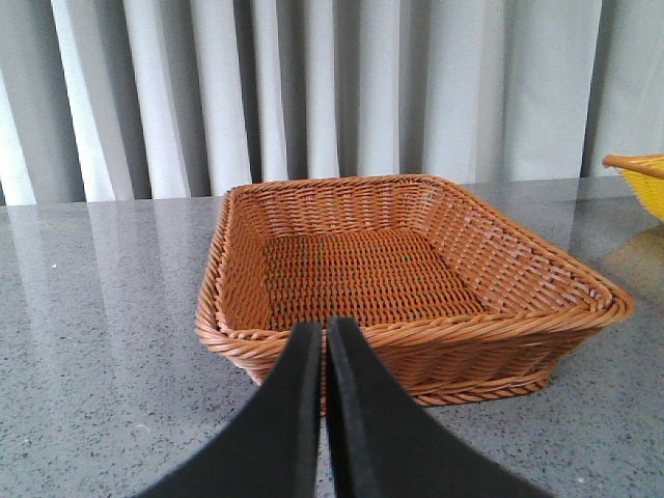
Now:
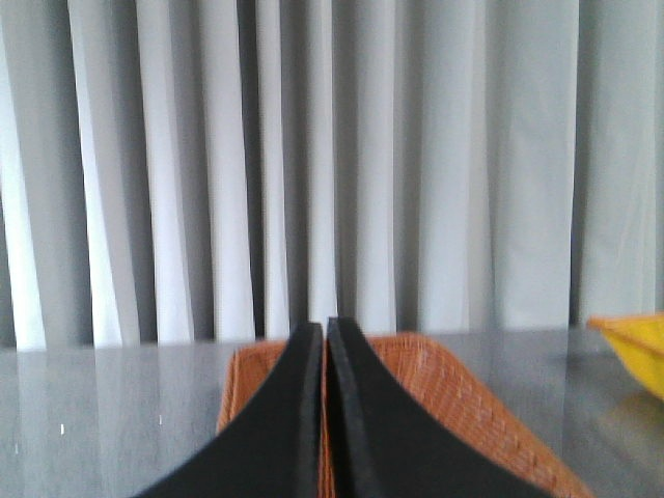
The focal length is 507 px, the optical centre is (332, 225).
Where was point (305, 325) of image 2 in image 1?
on the gripper
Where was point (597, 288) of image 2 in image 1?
[613, 133]
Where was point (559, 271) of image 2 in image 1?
[575, 115]
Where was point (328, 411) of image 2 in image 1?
on the gripper
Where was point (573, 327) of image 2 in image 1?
[584, 176]
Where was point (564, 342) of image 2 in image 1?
[575, 188]
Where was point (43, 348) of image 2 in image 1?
[32, 202]
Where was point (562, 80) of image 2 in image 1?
out of view
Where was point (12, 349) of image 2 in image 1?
[3, 205]
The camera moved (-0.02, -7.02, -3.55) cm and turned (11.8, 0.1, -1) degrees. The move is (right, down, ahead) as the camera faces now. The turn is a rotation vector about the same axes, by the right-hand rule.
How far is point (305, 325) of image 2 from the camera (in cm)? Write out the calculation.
In image 1: it moves with the camera, so can't triangulate
Estimated depth ≈ 11.3 cm
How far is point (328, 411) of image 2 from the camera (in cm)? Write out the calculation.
In image 1: it moves with the camera, so can't triangulate
Estimated depth ≈ 10.4 cm
